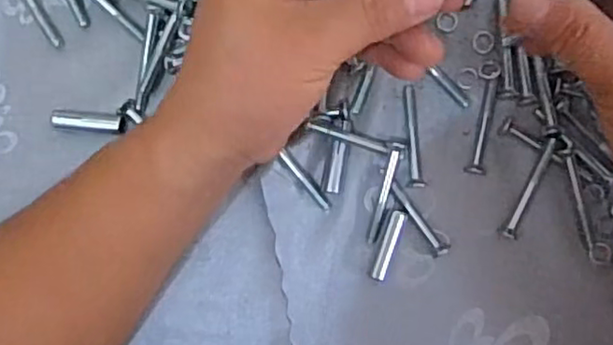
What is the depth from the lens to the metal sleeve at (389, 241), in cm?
35.0
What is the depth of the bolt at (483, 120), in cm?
34.8
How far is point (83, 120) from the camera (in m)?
0.35
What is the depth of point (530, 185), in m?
0.34
